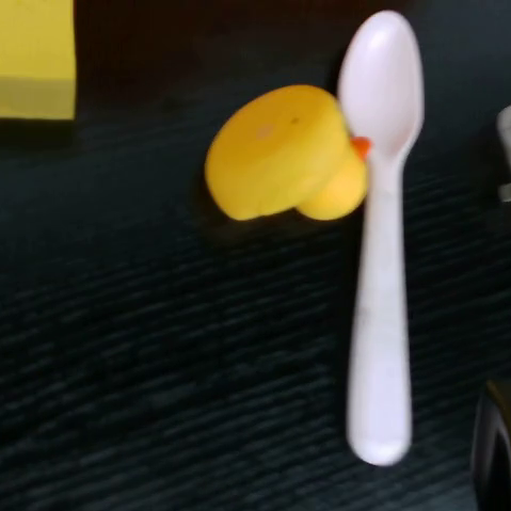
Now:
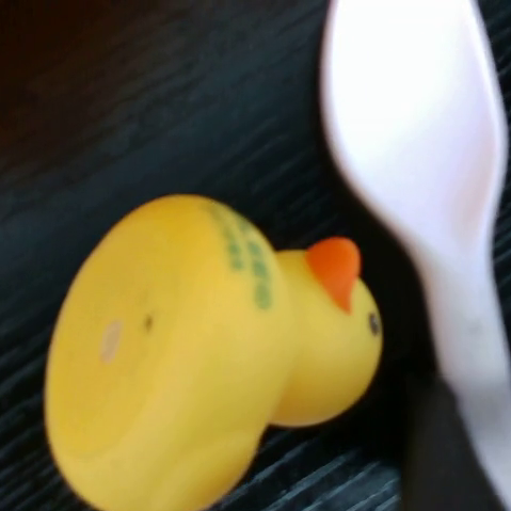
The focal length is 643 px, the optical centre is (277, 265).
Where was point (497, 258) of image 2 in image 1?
[404, 218]
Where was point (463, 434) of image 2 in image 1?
on the gripper
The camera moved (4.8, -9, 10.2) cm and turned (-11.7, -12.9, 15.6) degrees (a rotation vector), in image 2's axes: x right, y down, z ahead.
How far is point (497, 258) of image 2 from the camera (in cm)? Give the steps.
Same point in image 1: (404, 218)
Lens distortion: small
Corrected for the turn = (404, 218) rotated by (11.7, 12.9, -15.6) degrees = (533, 16)
Disparity in y = 16 - 258 = -242 px
Pixels from centre = 16 - 265 = -249 px
Depth = (focal length * move down - pixels from centre * move ahead) / disparity = (643 * (-9) - (-249) * 10.2) / (-242) = (-5787 - (-2539.8)) / (-242) = -3247.2 / (-242) = 13.4 cm
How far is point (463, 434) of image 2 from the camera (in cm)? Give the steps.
Same point in image 1: it moves with the camera, so can't triangulate
Depth ≈ 8.9 cm
